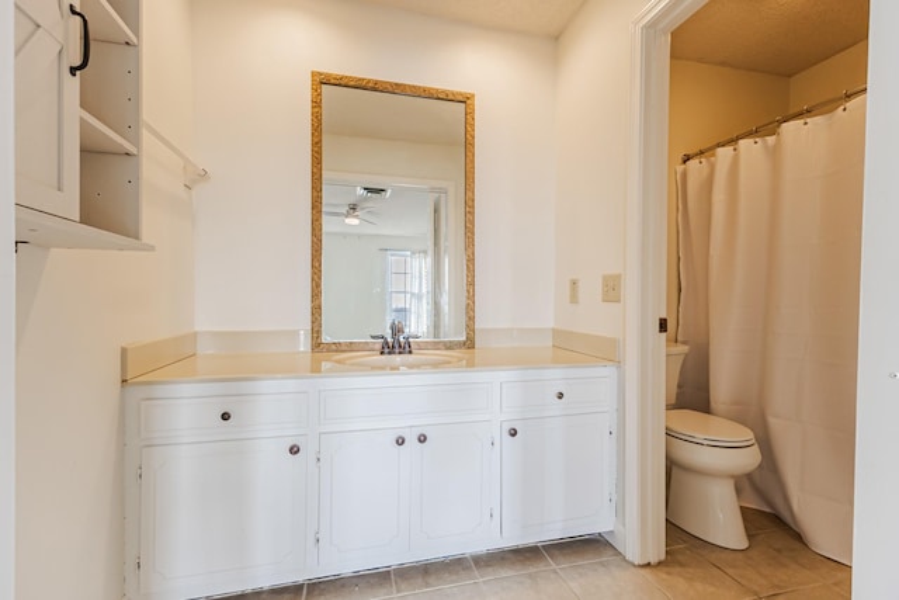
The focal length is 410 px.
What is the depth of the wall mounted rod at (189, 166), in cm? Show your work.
Edges: (142, 124), (209, 179)
Actual size ≈ 35.1 cm
Apparent size = √((209 - 142)² + (179 - 124)²) = 87 px
Distance = focal length · actual size / apparent size = 410 · 35.1 / 87 = 165.4 cm
